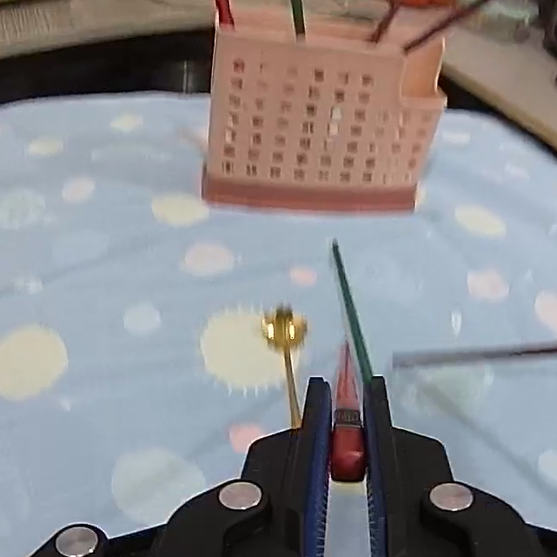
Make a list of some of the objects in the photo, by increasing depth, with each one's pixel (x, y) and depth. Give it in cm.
- gold spoon: [285, 330], 33.3 cm
- pink plastic basket: [332, 119], 39.6 cm

